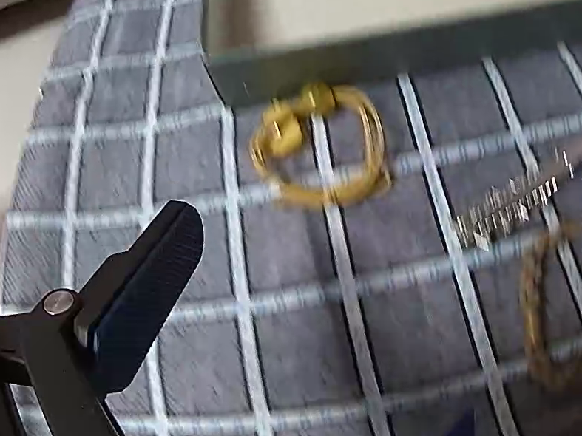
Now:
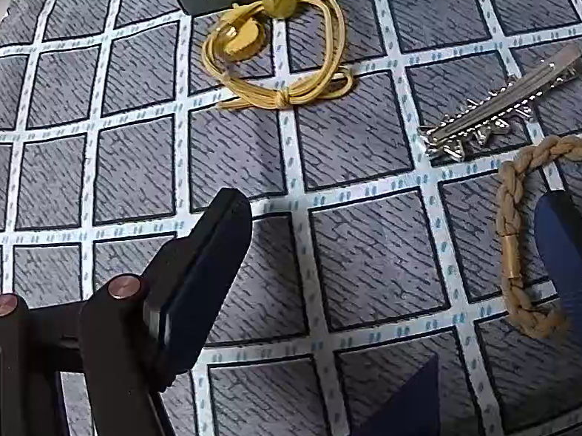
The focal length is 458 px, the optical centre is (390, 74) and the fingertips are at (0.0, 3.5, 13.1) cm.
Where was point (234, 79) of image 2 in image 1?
[284, 180]
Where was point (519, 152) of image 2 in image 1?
[537, 237]
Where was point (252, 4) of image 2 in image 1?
[291, 102]
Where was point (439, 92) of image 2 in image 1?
[466, 184]
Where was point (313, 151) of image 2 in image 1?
[358, 242]
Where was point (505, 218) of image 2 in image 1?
[527, 293]
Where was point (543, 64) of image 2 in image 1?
[556, 156]
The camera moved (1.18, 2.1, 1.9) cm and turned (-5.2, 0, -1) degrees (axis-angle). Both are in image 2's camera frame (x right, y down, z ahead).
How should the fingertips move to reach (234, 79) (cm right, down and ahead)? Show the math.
Match in image 1: (284, 180)
Lens distortion: too large to triangulate
Depth ≈ 14.5 cm
Right of the camera ≈ -5.2 cm
Down from the camera ≈ 0.1 cm
From the fingertips = (right, down, depth) - fingertips = (-5.2, 0.1, 14.5) - (0.0, 3.5, 13.1) = (-5.2, -3.4, 1.4) cm
Would the fingertips close on that exact spot? no
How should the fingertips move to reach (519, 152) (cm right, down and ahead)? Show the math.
Match in image 1: (537, 237)
Lens distortion: too large to triangulate
Depth ≈ 13.7 cm
Right of the camera ≈ 4.0 cm
Down from the camera ≈ 2.4 cm
From the fingertips = (right, down, depth) - fingertips = (4.0, 2.4, 13.7) - (0.0, 3.5, 13.1) = (4.0, -1.1, 0.6) cm
Would the fingertips close on that exact spot? maybe
